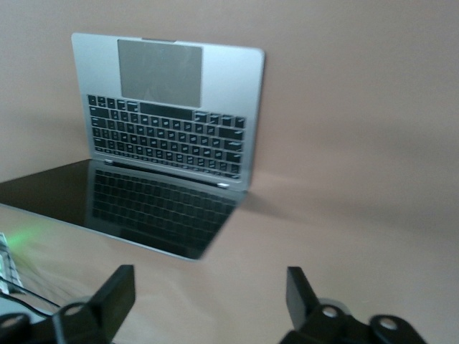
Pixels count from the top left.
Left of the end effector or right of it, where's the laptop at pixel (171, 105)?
left

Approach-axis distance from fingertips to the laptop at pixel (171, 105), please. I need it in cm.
27.6

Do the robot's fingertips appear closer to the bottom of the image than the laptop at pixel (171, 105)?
yes

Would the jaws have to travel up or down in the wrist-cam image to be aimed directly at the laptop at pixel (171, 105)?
up

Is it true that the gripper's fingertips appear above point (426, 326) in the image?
yes

